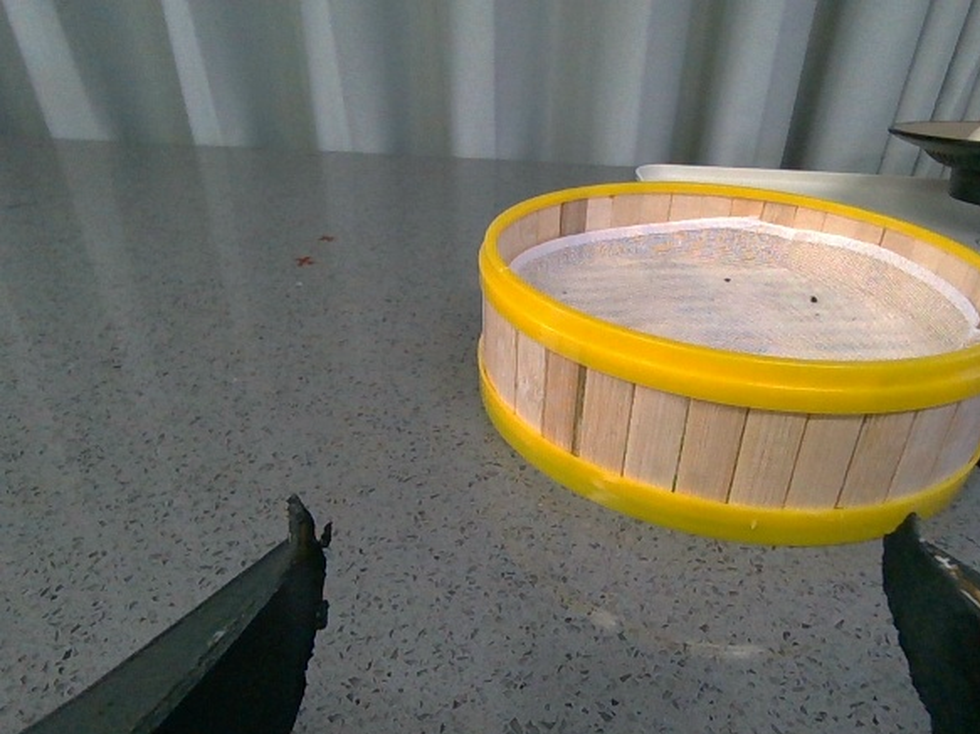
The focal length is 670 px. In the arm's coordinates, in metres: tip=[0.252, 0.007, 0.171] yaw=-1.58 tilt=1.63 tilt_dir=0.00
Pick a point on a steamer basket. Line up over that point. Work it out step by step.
Steamer basket: pixel (693, 437)
Where the gripper would land: below the picture
Gap right in the picture ~ 0.040 m
Gap up in the picture ~ 0.099 m
Picture right, in the arm's axes = (cos(yaw), sin(yaw)) = (cos(-1.58), sin(-1.58)) = (-0.009, -1.000)
Picture up, in the arm's axes = (-sin(yaw), cos(yaw)) = (1.000, -0.009)
Move = gap right * picture right + gap up * picture up = 0.040 * (-0.009, -1.000) + 0.099 * (1.000, -0.009) = (0.099, -0.041) m
New position = tip + move = (0.252, 0.007) + (0.099, -0.041) = (0.351, -0.034) m
Length of the move = sqrt(0.099**2 + (-0.041)**2) = 0.107 m
Lined up before the move (within 0.02 m)? 0.107 >= 0.02, so no
